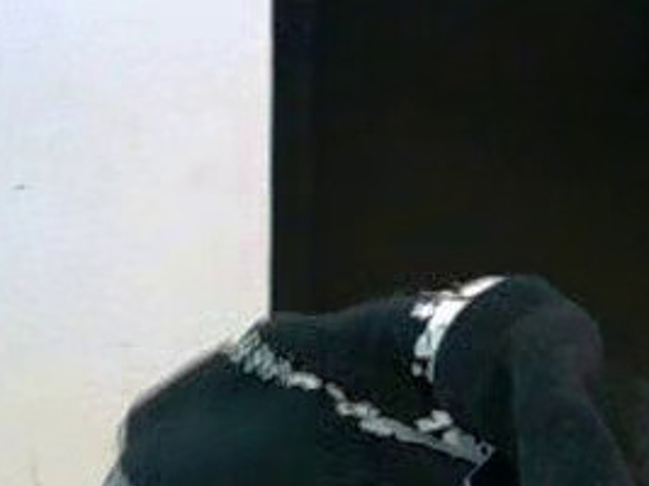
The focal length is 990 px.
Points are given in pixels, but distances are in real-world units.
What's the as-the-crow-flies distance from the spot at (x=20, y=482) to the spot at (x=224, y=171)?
31.8 cm.
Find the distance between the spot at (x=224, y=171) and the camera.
80.0 cm.
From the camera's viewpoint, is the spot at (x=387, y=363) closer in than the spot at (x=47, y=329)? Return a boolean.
True
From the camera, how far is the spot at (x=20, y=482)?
86.2 cm.
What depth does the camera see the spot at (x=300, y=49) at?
77.7 cm.
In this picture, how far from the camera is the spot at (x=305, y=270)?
83.8 cm.
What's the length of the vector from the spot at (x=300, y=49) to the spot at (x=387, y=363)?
67.3 cm.
